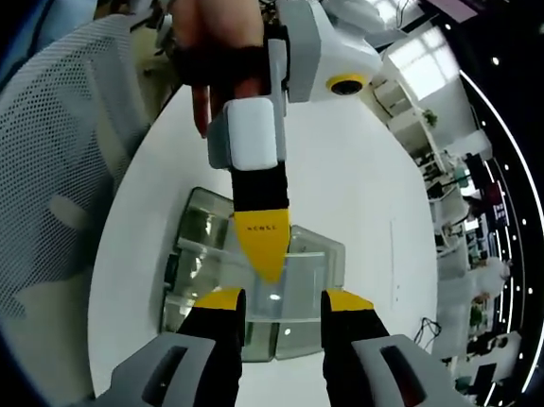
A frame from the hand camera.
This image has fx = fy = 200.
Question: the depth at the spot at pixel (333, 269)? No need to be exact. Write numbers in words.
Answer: Twenty-seven centimetres.

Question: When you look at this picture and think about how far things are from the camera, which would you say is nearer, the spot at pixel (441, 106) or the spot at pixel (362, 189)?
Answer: The spot at pixel (362, 189).

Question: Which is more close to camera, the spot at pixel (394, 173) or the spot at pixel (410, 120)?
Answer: The spot at pixel (394, 173).

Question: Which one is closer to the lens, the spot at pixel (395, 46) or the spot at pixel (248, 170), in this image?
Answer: The spot at pixel (248, 170).

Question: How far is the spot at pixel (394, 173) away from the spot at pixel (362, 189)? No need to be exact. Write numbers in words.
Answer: Thirty centimetres.

